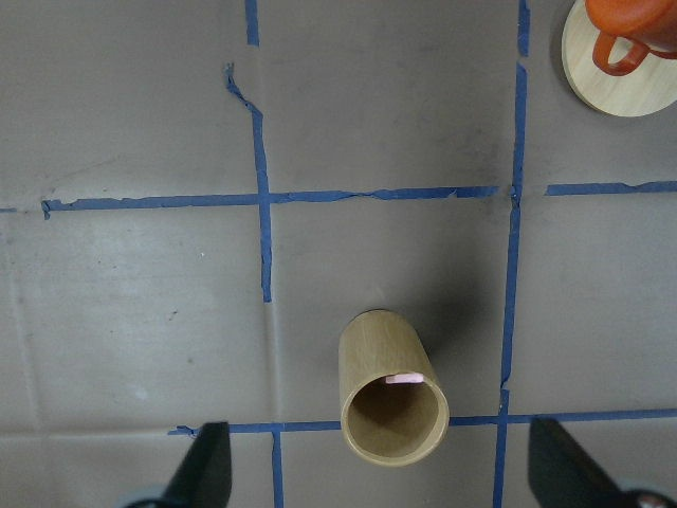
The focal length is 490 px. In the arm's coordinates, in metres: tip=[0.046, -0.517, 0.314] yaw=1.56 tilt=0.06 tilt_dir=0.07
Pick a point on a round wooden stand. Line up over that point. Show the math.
Round wooden stand: at (607, 96)
Going straight down, the gripper lands at: (352, 263)
Gap right in the picture ≈ 0.226 m
Gap up in the picture ≈ 0.149 m
Picture right, in the arm's axes = (cos(yaw), sin(yaw)) = (cos(1.56), sin(1.56)) = (0.011, 1.000)
Picture up, in the arm's axes = (-sin(yaw), cos(yaw)) = (-1.000, 0.011)
Move = gap right × picture right + gap up × picture up = 0.226 × (0.011, 1.000) + 0.149 × (-1.000, 0.011) = (-0.147, 0.228) m
Target = tip + move = (0.046, -0.517) + (-0.147, 0.228) = (-0.101, -0.289) m
Distance to move = √((-0.147)² + 0.228²) = 0.271 m
Lined up before moving (within 0.02 m)? 0.271 ≥ 0.02, so no
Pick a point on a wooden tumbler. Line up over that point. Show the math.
Wooden tumbler: at (392, 409)
Going straight down, the gripper lands at: (352, 263)
Gap right in the picture ≈ 0.034 m
Gap up in the picture ≈ -0.125 m
Picture right, in the arm's axes = (cos(yaw), sin(yaw)) = (cos(1.56), sin(1.56)) = (0.011, 1.000)
Picture up, in the arm's axes = (-sin(yaw), cos(yaw)) = (-1.000, 0.011)
Move = gap right × picture right + gap up × picture up = 0.034 × (0.011, 1.000) + (-0.125) × (-1.000, 0.011) = (0.125, 0.033) m
Target = tip + move = (0.046, -0.517) + (0.125, 0.033) = (0.171, -0.484) m
Distance to move = √(0.125² + 0.033²) = 0.129 m
Lined up before moving (within 0.02 m)? 0.129 ≥ 0.02, so no
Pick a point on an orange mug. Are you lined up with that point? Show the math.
Orange mug: at (635, 26)
Going straight down, the gripper lands at: (352, 263)
Gap right in the picture ≈ 0.166 m
Gap up in the picture ≈ 0.169 m
Picture right, in the arm's axes = (cos(yaw), sin(yaw)) = (cos(1.56), sin(1.56)) = (0.011, 1.000)
Picture up, in the arm's axes = (-sin(yaw), cos(yaw)) = (-1.000, 0.011)
Move = gap right × picture right + gap up × picture up = 0.166 × (0.011, 1.000) + 0.169 × (-1.000, 0.011) = (-0.167, 0.168) m
Target = tip + move = (0.046, -0.517) + (-0.167, 0.168) = (-0.121, -0.349) m
Distance to move = √((-0.167)² + 0.168²) = 0.237 m
Lined up (within 0.02 m)? 0.237 ≥ 0.02, so no
